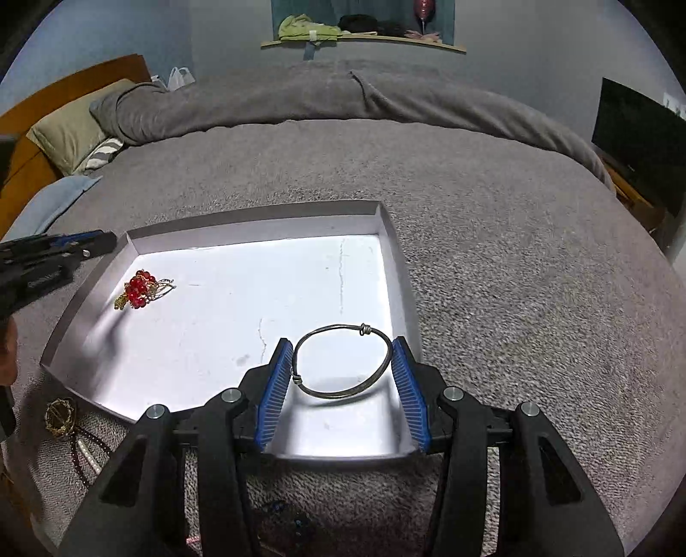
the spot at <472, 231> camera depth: 23.6 cm.
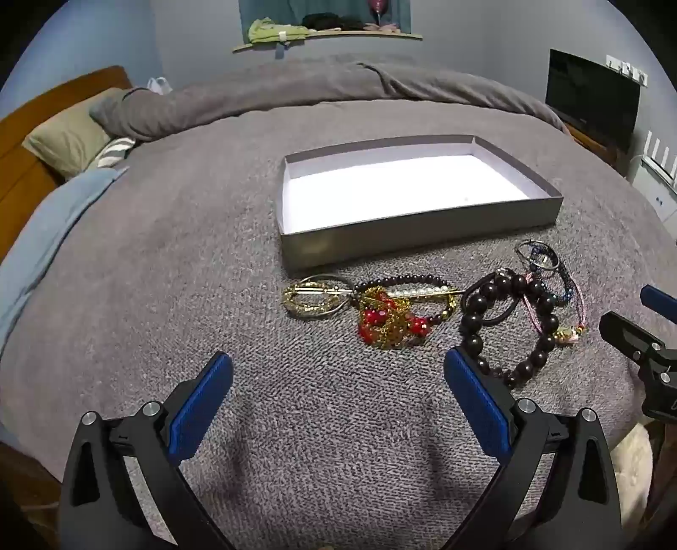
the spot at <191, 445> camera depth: 6.3 cm.
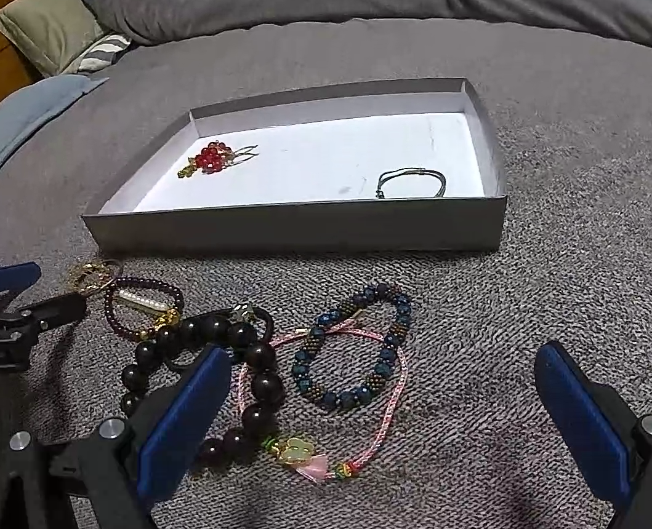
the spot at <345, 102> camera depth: 33.4 cm.
